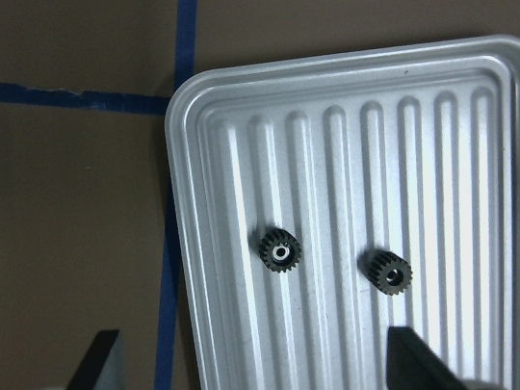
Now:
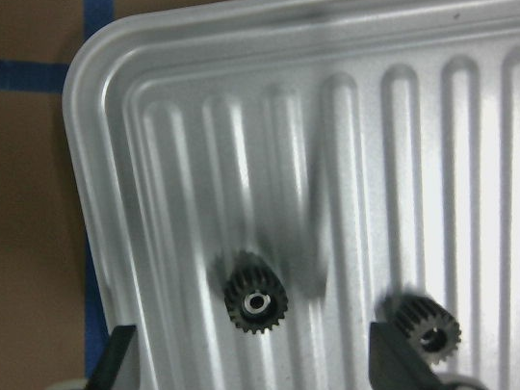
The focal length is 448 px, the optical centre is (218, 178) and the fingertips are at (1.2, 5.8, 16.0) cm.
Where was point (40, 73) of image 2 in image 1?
[145, 102]
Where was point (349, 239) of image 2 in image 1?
[340, 212]
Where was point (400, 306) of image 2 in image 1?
[373, 257]
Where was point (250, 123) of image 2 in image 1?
[278, 136]
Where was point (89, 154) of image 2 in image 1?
[177, 154]
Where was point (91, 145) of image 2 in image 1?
[178, 149]
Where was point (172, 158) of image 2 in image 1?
[227, 157]
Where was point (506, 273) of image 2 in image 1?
[441, 236]
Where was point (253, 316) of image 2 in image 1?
[278, 261]
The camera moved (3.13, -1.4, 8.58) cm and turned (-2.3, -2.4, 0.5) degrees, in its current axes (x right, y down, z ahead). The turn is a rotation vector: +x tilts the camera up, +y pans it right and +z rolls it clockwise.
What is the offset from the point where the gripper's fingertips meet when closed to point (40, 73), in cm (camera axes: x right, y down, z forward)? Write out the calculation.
In image 1: (145, 102)
Lens distortion: small
Without the rotation = (145, 102) rotated by (2.3, 2.4, -0.5) degrees = (163, 84)
Shift in x = 163 - 40 = 123 px
Pixels from centre = 163 - 218 = -55 px
Depth = (focal length · move right - pixels from centre · move ahead) / shift = (448 · 3.13 - (-55) · 8.58) / 123 = (1402.24 - (-471.9)) / 123 = 1874.14 / 123 = 15.2 cm
Right of the camera = (x - centre x) · depth / focal length = (40 - 218) · 15.2 / 448 = -6.0 cm
Down from the camera = (y - centre y) · depth / focal length = (73 - 178) · 15.2 / 448 = -3.6 cm
Offset = (right, down, depth) - fingertips = (-6.0, -3.6, 15.2) - (1.2, 5.8, 16.0) = (-7.2, -9.4, -0.8) cm
If I closed now, would that point be between the fingertips? no
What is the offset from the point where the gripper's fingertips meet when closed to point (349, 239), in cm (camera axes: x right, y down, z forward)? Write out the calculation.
In image 1: (340, 212)
Lens distortion: small
Without the rotation = (340, 212) rotated by (2.3, 2.4, -0.5) degrees = (360, 193)
Shift in y = 193 - 239 = -46 px
Pixels from centre = 193 - 178 = 15 px
Depth = (focal length · move down - pixels from centre · move ahead) / shift = (448 · (-1.4) - 15 · 8.58) / (-46) = (-627.2 - 128.7) / (-46) = -755.9 / (-46) = 16.4 cm
Right of the camera = (x - centre x) · depth / focal length = (349 - 218) · 16.4 / 448 = 4.8 cm
Down from the camera = (y - centre y) · depth / focal length = (239 - 178) · 16.4 / 448 = 2.2 cm
Offset = (right, down, depth) - fingertips = (4.8, 2.2, 16.4) - (1.2, 5.8, 16.0) = (3.6, -3.6, 0.4) cm
If I closed now, would that point be between the fingertips? no
